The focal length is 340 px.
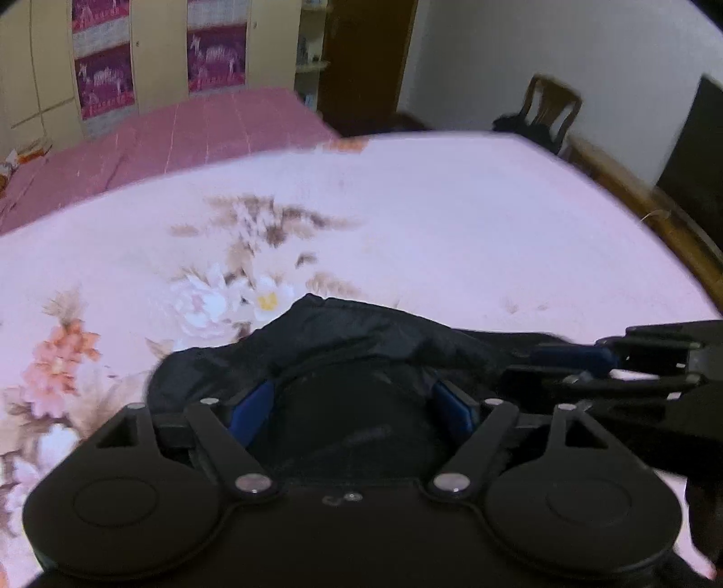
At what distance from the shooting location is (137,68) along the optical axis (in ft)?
4.401

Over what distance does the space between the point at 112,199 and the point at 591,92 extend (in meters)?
2.348

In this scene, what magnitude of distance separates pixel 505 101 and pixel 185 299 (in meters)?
2.659

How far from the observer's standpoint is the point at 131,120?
1245 mm

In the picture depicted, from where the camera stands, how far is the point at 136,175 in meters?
0.887

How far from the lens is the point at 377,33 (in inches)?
88.43

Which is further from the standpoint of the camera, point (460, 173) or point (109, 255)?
point (460, 173)

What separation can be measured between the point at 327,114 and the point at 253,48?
1.137 metres

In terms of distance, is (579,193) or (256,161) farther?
(579,193)

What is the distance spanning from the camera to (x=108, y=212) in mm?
344

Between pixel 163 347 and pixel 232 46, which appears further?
pixel 232 46

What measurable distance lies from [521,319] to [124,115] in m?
2.398

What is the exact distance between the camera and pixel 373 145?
1.712 feet

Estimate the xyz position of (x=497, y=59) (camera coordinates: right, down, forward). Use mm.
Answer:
(1083, -1895, 1864)

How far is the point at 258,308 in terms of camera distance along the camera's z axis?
0.925 ft

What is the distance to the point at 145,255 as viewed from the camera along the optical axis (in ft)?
0.995

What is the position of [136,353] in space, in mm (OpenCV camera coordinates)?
(-179, 36, 233)

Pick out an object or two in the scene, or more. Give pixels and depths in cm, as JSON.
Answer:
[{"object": "brown door", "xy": [362, 59], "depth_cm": 240.8}, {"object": "wooden chair", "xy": [551, 109], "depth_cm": 163.1}, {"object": "dark navy garment", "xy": [357, 344], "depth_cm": 15.7}, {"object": "pink floral bedsheet", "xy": [452, 217], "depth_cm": 40.3}, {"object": "pink cover", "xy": [181, 131], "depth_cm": 112.1}]
